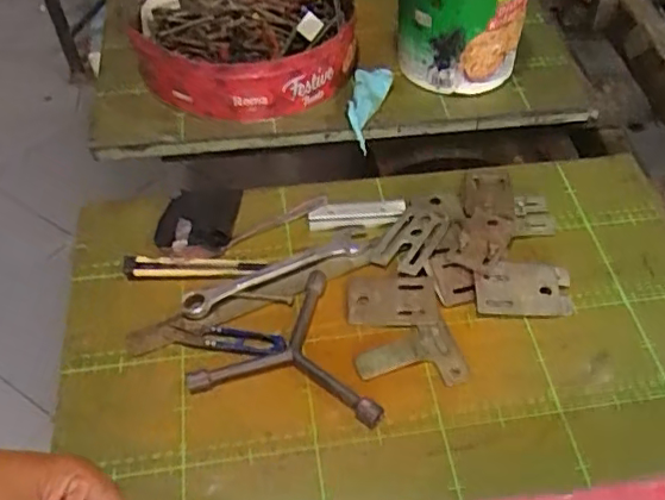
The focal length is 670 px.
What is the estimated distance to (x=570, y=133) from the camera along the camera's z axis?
85.8 centimetres

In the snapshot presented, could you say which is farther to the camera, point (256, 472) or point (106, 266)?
point (106, 266)

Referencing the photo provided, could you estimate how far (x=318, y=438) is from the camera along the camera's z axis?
0.52 meters

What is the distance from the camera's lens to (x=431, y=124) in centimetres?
80.8

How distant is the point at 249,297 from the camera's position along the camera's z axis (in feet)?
2.01

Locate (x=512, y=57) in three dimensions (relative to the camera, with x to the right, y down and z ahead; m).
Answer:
(0.213, -0.226, 0.795)

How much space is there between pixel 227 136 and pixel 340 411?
0.37 m

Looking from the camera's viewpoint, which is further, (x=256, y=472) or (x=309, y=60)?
(x=309, y=60)

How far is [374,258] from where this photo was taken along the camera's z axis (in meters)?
0.64

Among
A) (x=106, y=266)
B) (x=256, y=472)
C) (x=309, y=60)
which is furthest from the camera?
(x=309, y=60)

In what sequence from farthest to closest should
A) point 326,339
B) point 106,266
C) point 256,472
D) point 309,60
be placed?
point 309,60
point 106,266
point 326,339
point 256,472

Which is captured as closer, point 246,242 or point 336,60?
point 246,242

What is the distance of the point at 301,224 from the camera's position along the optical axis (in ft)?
2.22

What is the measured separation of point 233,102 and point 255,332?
29.8 centimetres

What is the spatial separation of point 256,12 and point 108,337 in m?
0.47

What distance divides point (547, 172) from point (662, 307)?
0.19 metres

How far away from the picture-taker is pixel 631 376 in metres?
0.55

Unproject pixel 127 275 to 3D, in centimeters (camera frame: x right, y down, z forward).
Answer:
(-18.7, 2.5, 63.3)

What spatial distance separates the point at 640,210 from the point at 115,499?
0.57 metres

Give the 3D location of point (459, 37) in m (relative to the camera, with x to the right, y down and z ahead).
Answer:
(0.144, -0.238, 0.762)

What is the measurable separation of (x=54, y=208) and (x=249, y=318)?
158.9 centimetres

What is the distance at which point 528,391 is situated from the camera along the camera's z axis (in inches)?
21.31

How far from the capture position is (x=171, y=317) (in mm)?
600
